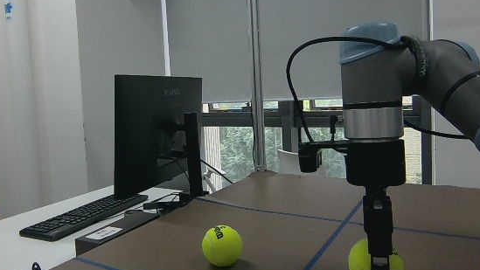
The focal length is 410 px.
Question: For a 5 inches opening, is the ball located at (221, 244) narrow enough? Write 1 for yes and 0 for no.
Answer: 1

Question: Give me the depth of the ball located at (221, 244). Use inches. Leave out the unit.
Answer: 26.3

